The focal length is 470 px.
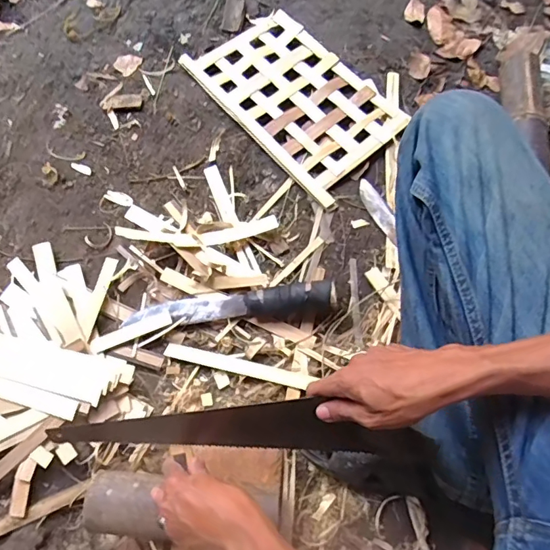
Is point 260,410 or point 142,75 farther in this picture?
point 142,75

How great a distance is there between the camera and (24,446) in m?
0.612

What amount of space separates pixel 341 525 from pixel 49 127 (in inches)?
30.46

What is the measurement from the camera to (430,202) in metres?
0.461

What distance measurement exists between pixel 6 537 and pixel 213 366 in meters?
0.333

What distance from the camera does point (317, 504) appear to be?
0.602 metres

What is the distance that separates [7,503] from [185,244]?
41.4cm

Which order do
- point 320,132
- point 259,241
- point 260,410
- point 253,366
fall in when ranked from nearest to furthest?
point 260,410 → point 253,366 → point 259,241 → point 320,132

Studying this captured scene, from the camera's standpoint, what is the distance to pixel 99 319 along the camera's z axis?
68.7 centimetres

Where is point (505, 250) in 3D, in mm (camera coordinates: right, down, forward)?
(211, -23, 439)

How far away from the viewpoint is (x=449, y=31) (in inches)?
36.61

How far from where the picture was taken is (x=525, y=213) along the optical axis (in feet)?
1.465

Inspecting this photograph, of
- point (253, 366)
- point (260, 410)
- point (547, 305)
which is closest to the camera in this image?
point (547, 305)

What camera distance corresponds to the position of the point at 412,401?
398 millimetres

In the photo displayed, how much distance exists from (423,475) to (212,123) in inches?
25.12

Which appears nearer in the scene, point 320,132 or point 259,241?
point 259,241

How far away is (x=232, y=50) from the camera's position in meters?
0.883

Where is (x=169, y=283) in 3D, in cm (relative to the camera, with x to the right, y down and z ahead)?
(-15.8, 1.3, 70.3)

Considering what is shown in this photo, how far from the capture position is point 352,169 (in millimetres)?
783

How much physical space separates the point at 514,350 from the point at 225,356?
39.5 cm

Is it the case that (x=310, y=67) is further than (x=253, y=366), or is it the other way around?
(x=310, y=67)

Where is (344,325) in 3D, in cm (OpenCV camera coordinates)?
(10.2, 7.5, 69.6)

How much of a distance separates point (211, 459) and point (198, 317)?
19.7cm
